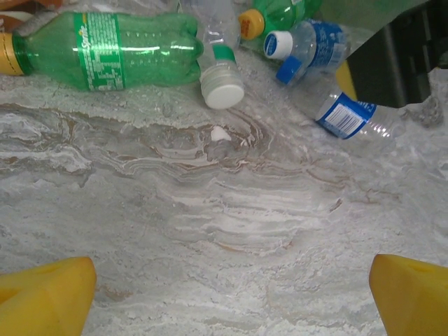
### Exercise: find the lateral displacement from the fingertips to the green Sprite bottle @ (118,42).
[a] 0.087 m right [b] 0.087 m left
b

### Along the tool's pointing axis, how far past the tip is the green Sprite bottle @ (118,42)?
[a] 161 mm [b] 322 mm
a

